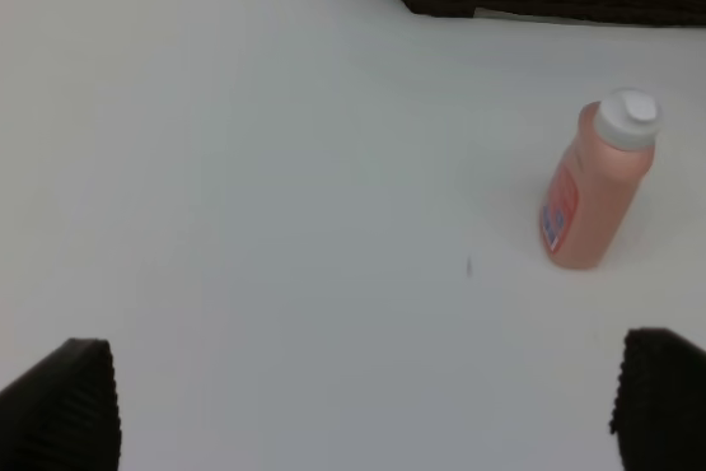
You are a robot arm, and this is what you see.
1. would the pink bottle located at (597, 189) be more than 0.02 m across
yep
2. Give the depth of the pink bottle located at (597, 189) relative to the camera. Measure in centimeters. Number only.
35.2
